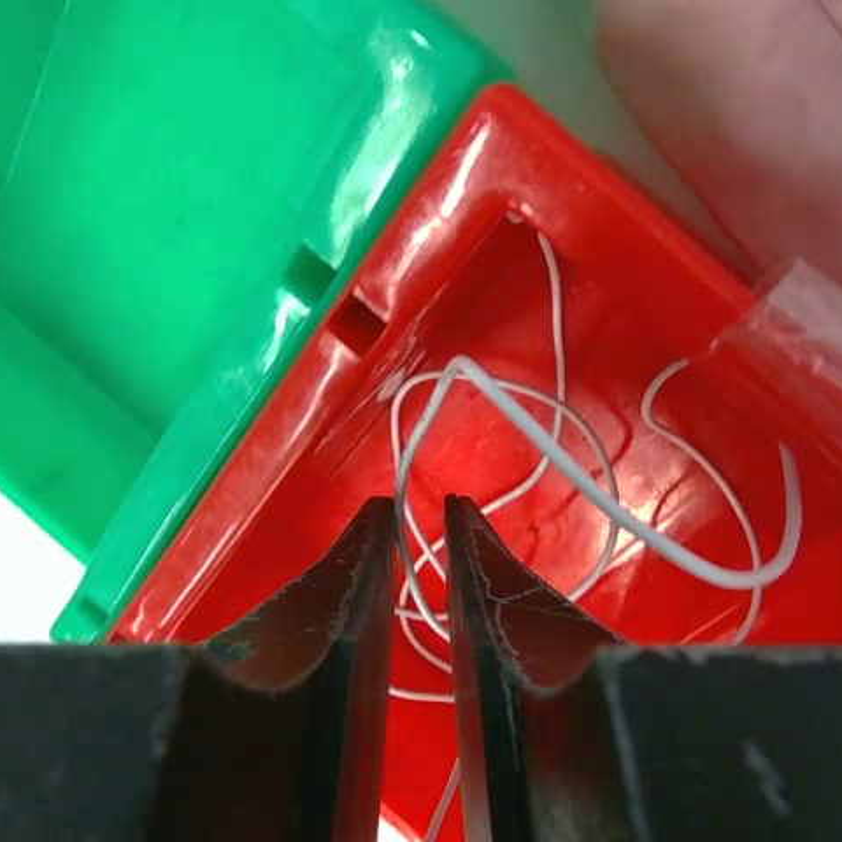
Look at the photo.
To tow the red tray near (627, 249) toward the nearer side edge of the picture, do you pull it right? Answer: yes
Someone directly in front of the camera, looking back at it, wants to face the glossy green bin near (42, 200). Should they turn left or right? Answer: right
